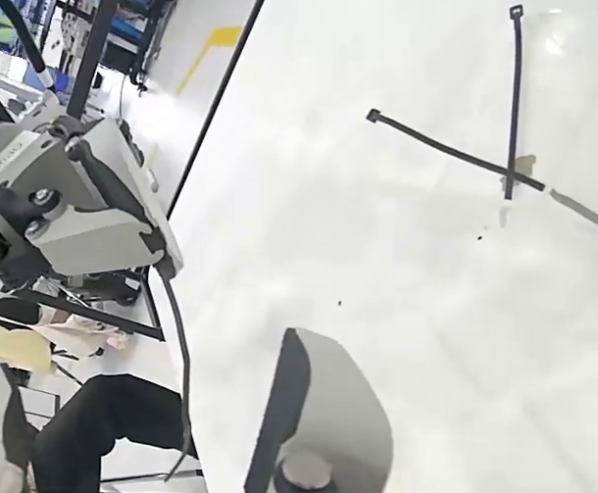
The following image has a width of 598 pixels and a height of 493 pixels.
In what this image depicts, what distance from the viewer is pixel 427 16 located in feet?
0.98

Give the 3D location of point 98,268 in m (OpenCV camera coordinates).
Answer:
(-0.074, 0.006, 0.172)

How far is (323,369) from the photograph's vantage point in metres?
0.10

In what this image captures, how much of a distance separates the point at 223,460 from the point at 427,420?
0.507 ft

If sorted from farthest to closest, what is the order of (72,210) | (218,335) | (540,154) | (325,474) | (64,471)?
(64,471) > (218,335) > (540,154) > (72,210) > (325,474)

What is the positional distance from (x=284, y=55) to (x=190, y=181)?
0.533 ft

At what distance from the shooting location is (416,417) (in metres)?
0.21

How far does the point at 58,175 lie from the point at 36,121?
43mm

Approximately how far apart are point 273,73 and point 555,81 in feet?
0.85

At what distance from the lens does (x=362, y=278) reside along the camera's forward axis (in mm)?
265

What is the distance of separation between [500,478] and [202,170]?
0.40m

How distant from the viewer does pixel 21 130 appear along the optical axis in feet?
0.70

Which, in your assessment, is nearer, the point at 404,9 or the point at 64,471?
the point at 404,9

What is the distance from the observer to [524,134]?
22.2cm

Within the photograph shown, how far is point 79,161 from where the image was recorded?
0.606 ft

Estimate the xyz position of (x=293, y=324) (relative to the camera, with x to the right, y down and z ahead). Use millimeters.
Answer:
(-3, 46, 297)

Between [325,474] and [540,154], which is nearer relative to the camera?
[325,474]

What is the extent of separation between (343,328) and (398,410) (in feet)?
0.19

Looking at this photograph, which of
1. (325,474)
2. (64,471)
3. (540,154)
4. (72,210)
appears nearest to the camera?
(325,474)

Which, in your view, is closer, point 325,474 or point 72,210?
point 325,474

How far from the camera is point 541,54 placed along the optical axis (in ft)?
0.75

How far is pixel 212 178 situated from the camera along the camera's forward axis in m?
0.47

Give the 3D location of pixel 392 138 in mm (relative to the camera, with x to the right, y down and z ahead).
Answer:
(47, -56, 287)
